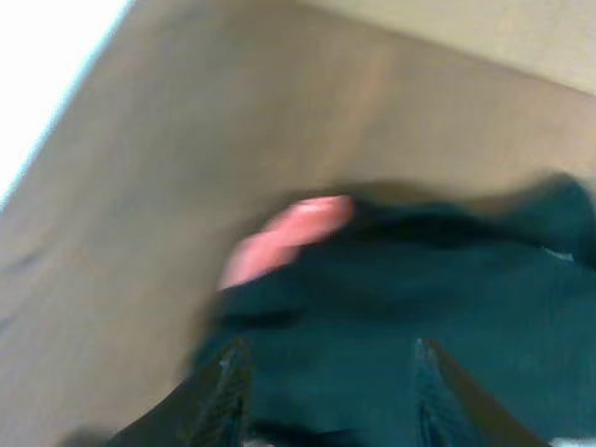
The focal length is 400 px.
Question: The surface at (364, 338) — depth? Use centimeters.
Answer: Around 32cm.

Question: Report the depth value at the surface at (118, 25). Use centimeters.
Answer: Around 47cm.

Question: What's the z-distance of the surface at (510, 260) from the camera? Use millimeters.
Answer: About 306mm from the camera.

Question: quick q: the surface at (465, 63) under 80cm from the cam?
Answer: yes

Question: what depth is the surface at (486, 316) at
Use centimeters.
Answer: It's 30cm away.

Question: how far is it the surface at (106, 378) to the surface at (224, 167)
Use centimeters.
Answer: My estimate is 22cm.

